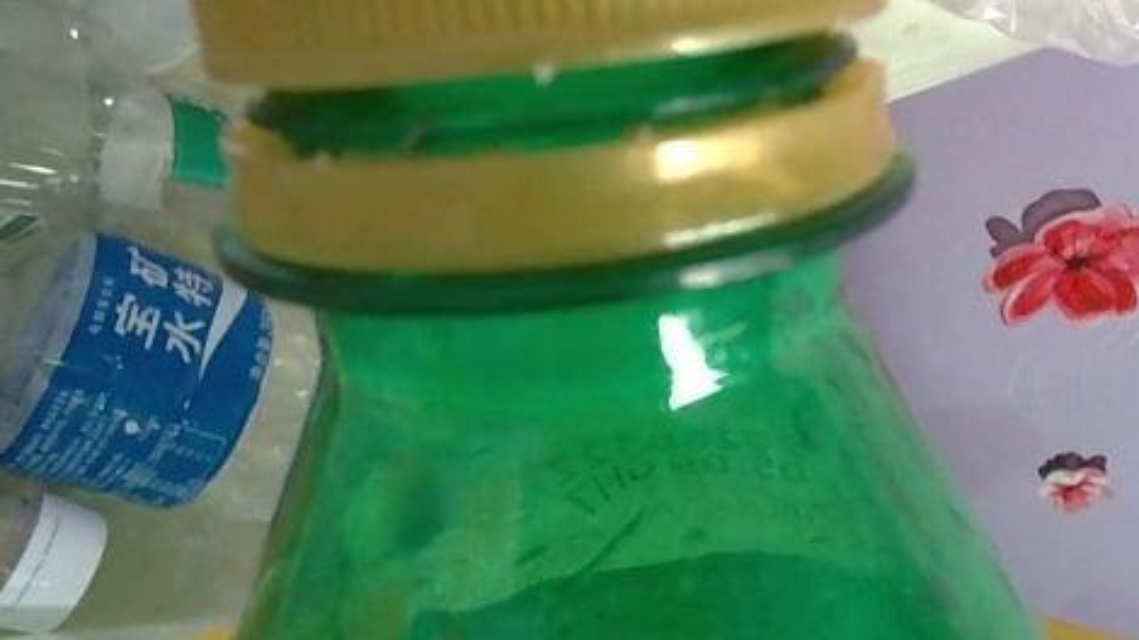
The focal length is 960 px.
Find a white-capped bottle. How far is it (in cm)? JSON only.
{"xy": [112, 364], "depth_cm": 22.0}
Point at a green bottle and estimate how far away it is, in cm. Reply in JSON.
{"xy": [628, 592], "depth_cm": 6.2}
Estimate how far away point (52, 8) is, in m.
0.238
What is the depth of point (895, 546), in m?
0.064
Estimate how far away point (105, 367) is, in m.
0.219
